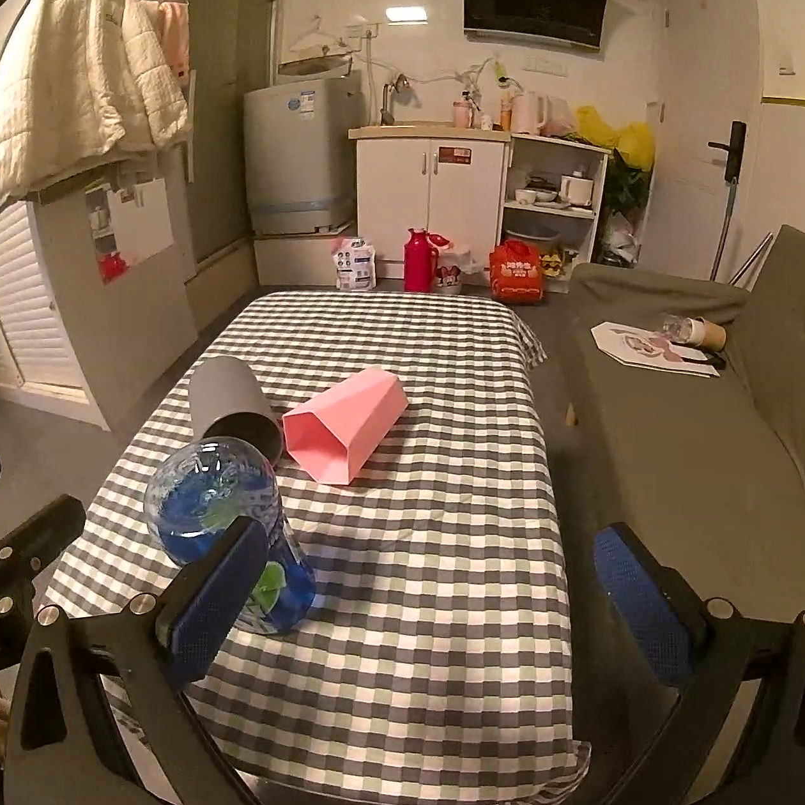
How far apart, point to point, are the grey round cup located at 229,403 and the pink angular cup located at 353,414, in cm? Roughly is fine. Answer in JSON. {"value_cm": 10}
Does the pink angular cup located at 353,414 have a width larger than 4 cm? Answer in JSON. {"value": true}
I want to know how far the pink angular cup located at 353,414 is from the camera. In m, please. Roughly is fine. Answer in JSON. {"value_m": 0.28}
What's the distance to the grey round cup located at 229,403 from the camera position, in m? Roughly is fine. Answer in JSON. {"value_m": 0.26}
